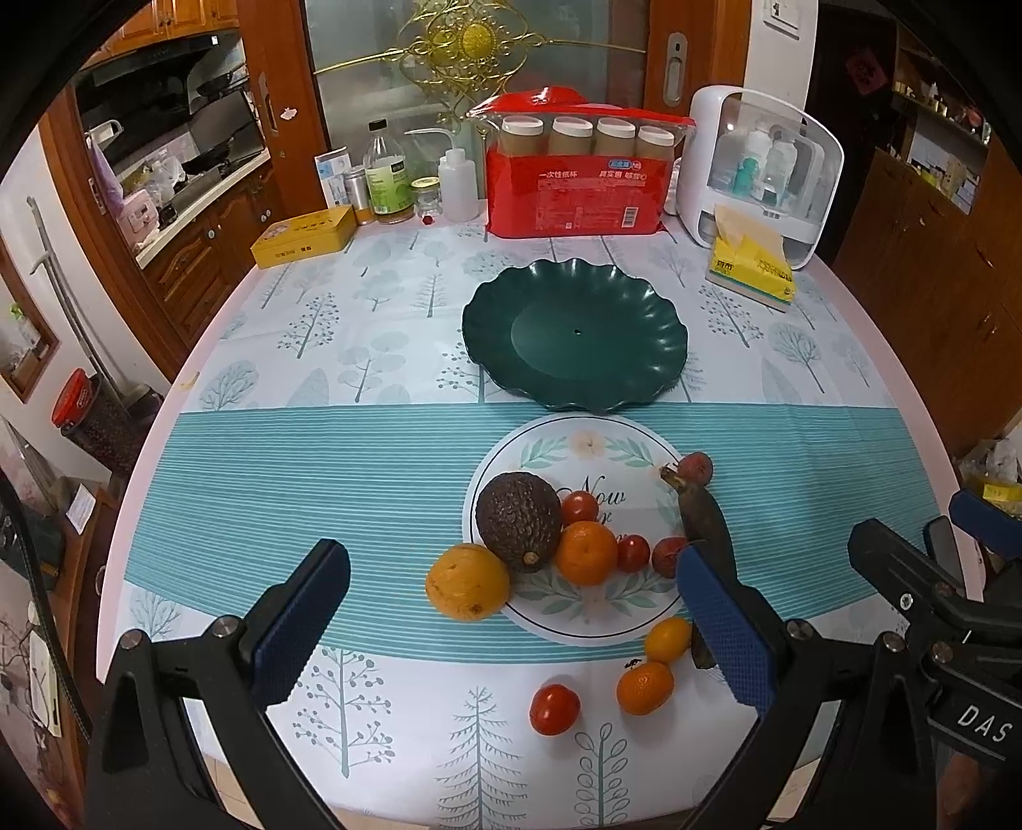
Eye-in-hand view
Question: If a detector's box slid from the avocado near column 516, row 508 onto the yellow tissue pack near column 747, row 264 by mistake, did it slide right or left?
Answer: right

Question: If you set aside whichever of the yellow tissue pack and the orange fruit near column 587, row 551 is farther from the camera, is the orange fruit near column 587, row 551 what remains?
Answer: yes

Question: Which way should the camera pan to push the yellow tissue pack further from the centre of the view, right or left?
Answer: left

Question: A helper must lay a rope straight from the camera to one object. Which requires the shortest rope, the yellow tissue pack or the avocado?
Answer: the avocado

